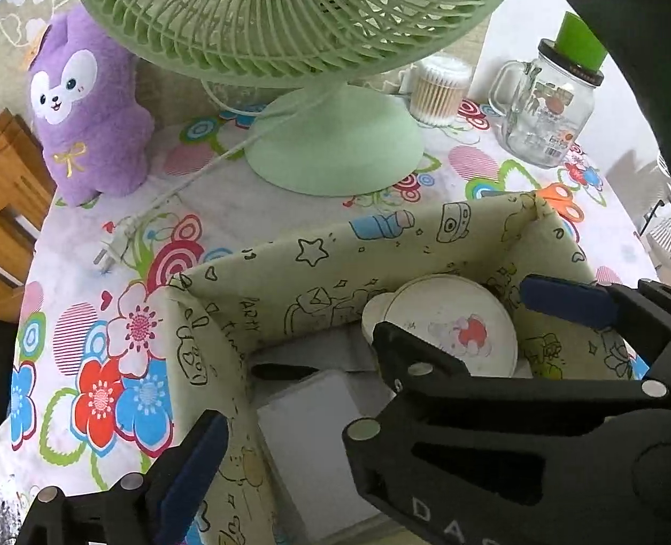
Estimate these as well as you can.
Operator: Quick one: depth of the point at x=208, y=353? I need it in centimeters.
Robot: 13.4 cm.
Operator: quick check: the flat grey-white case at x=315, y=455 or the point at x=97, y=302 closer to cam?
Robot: The flat grey-white case at x=315, y=455.
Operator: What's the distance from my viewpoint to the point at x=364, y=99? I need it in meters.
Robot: 0.314 m.
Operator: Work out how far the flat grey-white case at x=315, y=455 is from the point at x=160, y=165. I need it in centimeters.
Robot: 31.9 cm.
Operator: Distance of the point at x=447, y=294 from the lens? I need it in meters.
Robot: 0.164 m.
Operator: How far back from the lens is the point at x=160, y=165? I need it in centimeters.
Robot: 30.4 cm.
